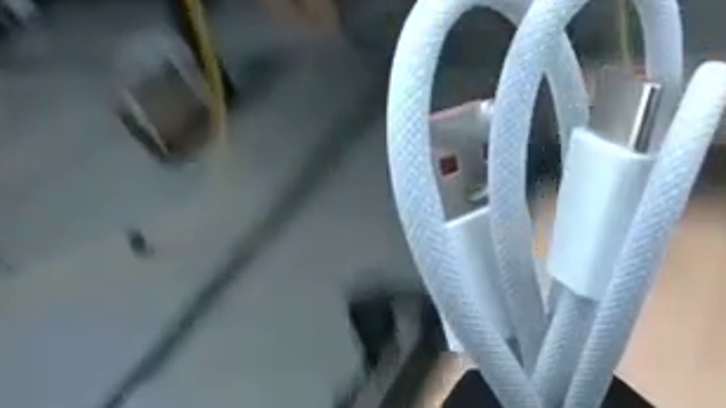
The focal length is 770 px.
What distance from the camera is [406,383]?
48.4 centimetres

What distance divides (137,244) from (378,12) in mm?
1667

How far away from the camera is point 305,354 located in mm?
1803

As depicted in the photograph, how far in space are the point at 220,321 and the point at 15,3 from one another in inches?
76.21

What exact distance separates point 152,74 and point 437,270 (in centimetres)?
337.9

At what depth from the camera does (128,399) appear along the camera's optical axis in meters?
1.868

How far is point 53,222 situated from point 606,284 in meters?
2.886

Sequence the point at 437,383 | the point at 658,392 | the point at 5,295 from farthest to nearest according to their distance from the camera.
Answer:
the point at 5,295, the point at 437,383, the point at 658,392

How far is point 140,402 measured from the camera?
6.045 feet

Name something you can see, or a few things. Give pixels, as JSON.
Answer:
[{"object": "white USB-C cable", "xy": [550, 196]}]

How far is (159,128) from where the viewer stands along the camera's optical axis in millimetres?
3059

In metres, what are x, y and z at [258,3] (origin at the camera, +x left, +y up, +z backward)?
(0.513, 1.010, -4.101)

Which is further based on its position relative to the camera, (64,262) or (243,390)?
(64,262)

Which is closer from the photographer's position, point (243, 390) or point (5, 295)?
point (243, 390)

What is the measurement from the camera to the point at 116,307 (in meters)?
2.188

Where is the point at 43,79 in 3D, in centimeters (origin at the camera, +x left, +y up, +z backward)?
(133.6, 51.9, -350.9)

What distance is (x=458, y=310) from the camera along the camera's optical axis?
0.276ft

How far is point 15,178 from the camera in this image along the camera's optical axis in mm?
3015
